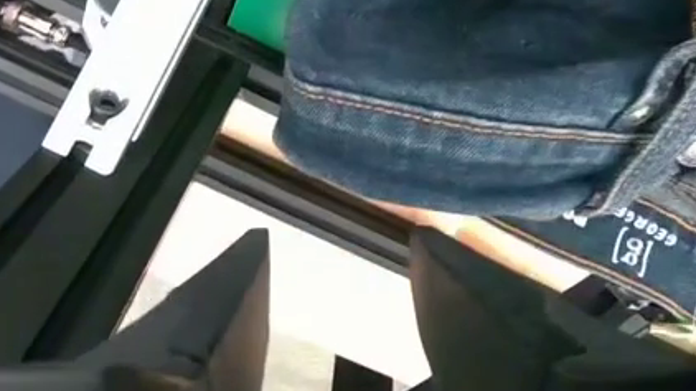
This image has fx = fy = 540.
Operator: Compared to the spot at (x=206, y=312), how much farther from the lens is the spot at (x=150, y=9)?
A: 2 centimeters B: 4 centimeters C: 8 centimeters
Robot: C
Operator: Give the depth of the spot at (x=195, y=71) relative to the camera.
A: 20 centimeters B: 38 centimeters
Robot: A
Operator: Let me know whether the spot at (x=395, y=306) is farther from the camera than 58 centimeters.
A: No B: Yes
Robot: A
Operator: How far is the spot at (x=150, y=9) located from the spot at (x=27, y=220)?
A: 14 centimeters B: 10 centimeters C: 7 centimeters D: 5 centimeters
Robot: C
